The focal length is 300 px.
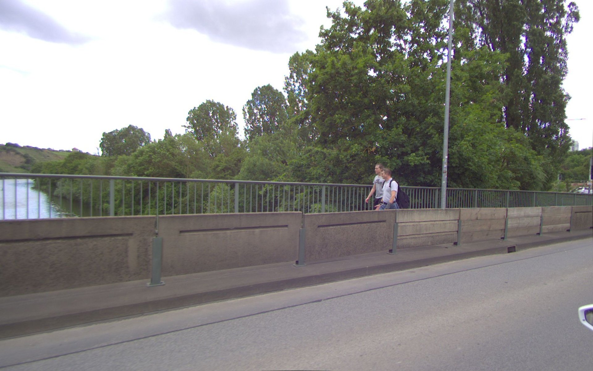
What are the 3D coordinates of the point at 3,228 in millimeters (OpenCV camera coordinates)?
(-2915, 391, 3005)

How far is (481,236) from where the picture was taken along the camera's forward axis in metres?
8.06

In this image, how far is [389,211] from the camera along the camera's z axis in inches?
232

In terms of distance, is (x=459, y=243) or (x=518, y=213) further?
(x=518, y=213)

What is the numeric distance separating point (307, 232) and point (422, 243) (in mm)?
3244

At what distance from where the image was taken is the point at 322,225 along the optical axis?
507 cm

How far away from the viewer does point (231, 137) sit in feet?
170

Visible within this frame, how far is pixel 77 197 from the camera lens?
5579mm

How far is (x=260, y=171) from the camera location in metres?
35.9

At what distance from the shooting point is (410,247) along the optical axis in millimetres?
6338

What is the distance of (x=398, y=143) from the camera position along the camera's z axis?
40.7 feet

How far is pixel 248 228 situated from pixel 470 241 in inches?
223

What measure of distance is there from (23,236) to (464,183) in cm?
1356

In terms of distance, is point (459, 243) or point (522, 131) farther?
point (522, 131)

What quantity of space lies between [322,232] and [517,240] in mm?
6001

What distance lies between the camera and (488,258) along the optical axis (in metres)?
6.42

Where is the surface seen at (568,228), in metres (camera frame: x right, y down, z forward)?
(9.05, 1.32, 10.21)

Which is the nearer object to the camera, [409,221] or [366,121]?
[409,221]

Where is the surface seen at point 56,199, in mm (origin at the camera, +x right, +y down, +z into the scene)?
(-4301, 198, 5394)

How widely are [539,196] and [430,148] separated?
7.94 metres

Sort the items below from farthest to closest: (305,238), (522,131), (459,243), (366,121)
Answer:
(522,131), (366,121), (459,243), (305,238)

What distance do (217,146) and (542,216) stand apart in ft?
173

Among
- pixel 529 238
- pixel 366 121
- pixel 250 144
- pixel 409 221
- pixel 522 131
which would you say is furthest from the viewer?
pixel 250 144
